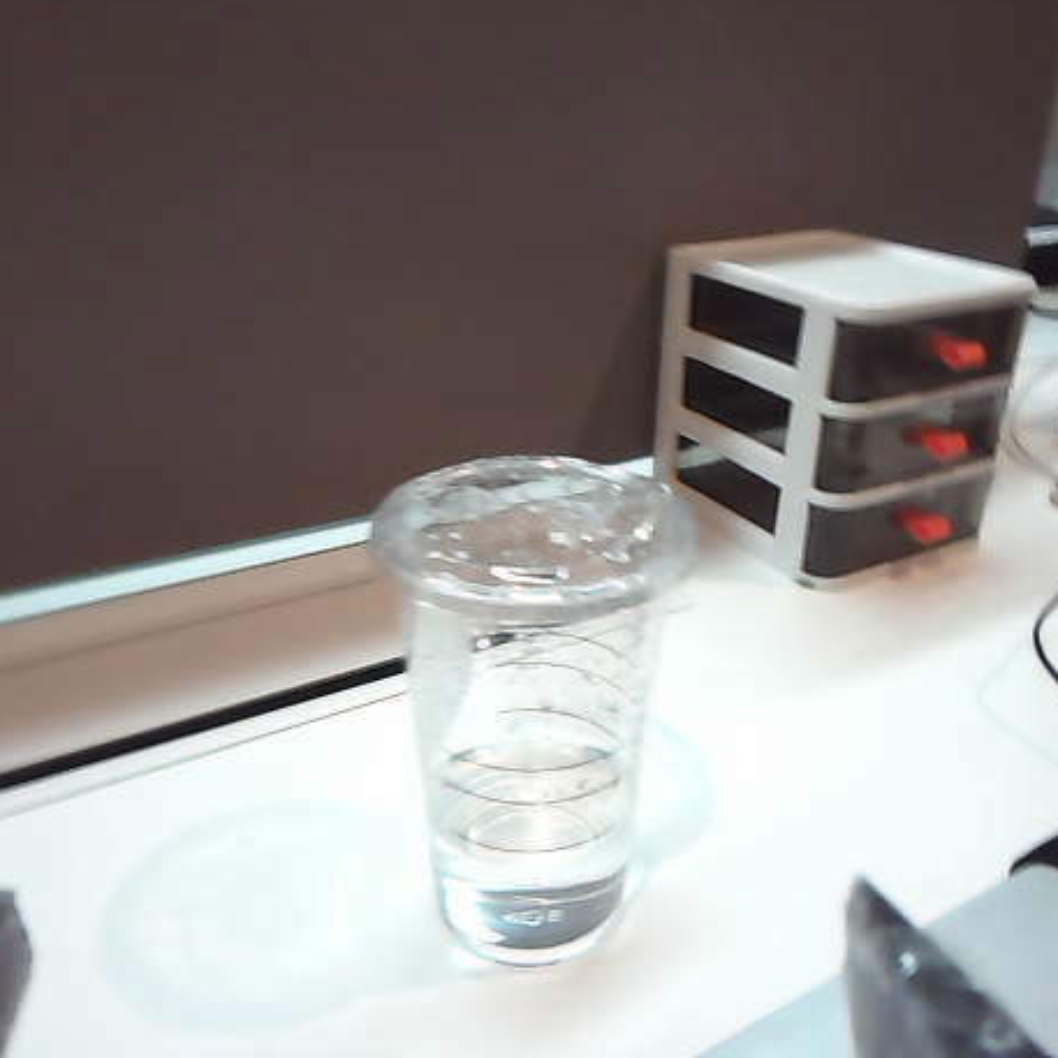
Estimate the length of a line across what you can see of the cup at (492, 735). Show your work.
Actual size ≈ 15.9 cm
Opposite edges: (453, 931), (549, 457)
Apparent size = sqrt((549 - 453)^2 + (931 - 457)^2) = 484 px
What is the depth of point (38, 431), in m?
0.499
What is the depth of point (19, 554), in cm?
52.0
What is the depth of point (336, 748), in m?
0.439
